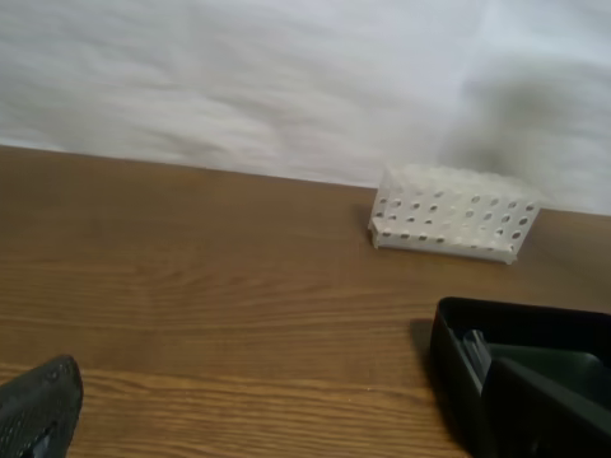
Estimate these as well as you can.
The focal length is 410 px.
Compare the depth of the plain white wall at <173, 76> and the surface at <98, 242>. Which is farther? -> The plain white wall at <173, 76>
